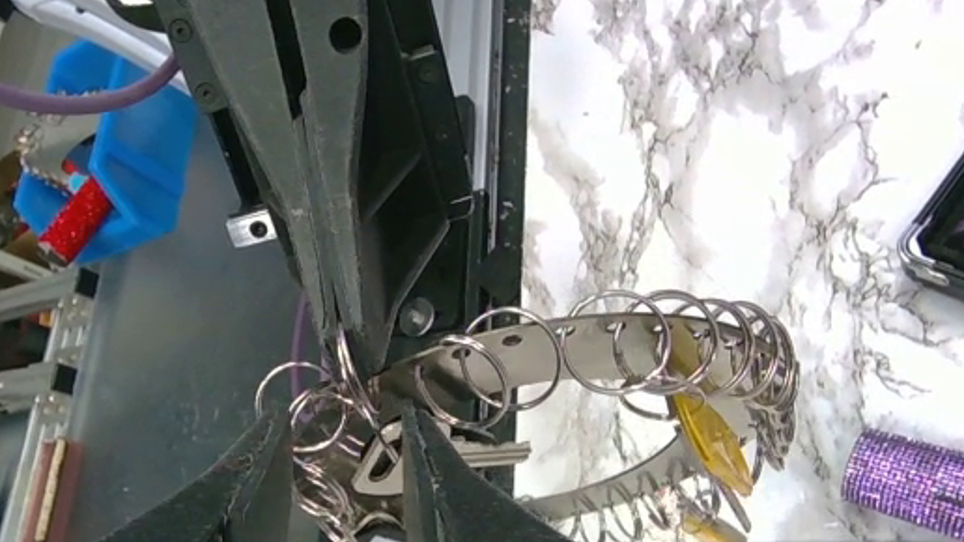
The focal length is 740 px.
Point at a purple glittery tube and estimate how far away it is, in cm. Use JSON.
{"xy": [905, 479], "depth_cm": 31.6}
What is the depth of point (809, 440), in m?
0.374
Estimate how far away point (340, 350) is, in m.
0.158
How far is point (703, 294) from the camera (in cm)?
43.1
